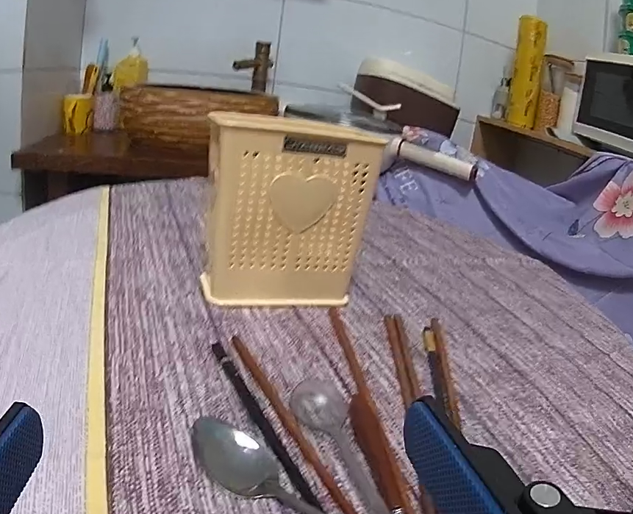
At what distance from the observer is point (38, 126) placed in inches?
35.91

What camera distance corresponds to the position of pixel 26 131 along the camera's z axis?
2.786 feet

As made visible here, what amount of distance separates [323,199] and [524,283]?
352mm

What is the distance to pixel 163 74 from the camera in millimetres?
1204

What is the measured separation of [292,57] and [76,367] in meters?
1.206

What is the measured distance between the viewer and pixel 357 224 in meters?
0.388

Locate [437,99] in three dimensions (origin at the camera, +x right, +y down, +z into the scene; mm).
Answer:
(338, -418, 1140)

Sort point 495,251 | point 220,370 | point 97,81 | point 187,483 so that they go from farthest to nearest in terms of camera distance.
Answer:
point 97,81 → point 495,251 → point 220,370 → point 187,483

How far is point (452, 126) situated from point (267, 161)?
3.302 ft

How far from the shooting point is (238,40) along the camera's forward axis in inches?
47.56

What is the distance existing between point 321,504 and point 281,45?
4.202ft

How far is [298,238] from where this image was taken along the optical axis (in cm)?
37.5

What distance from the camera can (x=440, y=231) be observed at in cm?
70.9

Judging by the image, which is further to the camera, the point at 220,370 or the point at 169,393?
the point at 220,370

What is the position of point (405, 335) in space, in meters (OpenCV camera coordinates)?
(0.077, 0.065, 0.375)

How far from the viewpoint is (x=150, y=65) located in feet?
3.883

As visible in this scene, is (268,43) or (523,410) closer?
(523,410)
